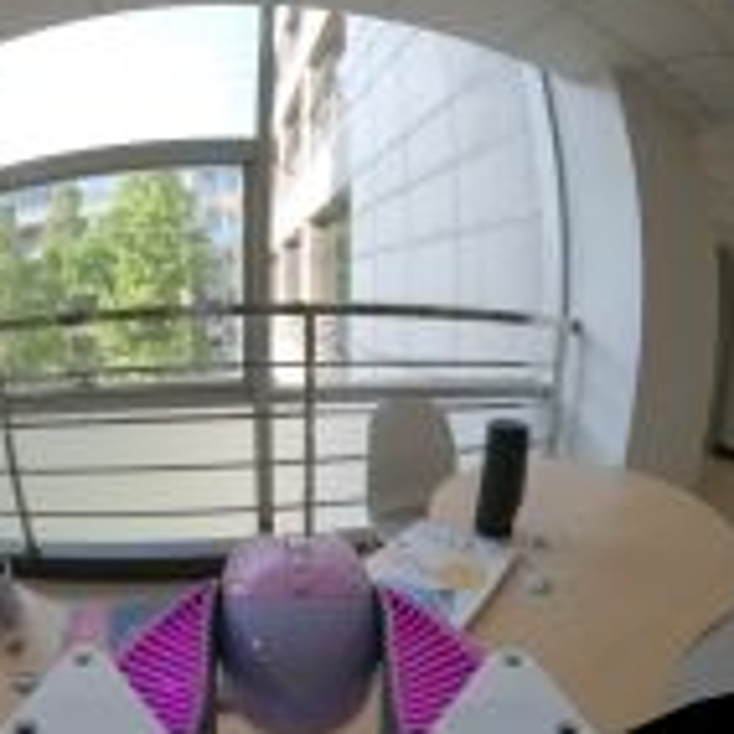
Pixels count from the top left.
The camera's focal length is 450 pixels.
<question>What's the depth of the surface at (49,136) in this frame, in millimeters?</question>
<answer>1397 mm</answer>
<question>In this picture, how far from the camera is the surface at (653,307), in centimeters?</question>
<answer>174.7 cm</answer>
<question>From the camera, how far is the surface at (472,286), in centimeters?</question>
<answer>268.2 cm</answer>
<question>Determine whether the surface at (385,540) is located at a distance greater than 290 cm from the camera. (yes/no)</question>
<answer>no</answer>
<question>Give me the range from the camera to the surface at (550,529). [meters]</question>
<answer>0.816 m</answer>
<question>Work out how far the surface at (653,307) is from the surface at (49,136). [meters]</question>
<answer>2.755 m</answer>
